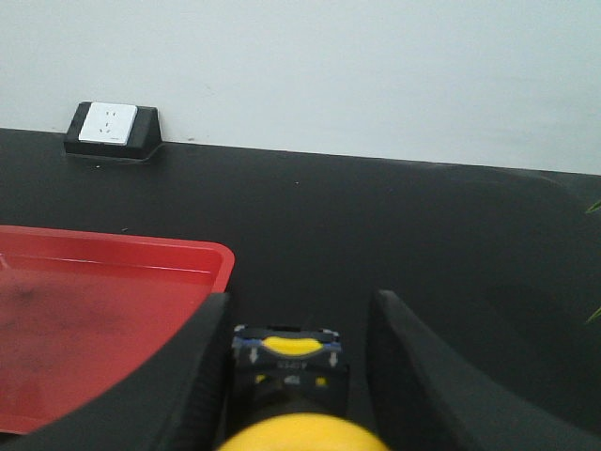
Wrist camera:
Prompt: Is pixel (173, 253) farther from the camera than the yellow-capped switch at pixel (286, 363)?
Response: Yes.

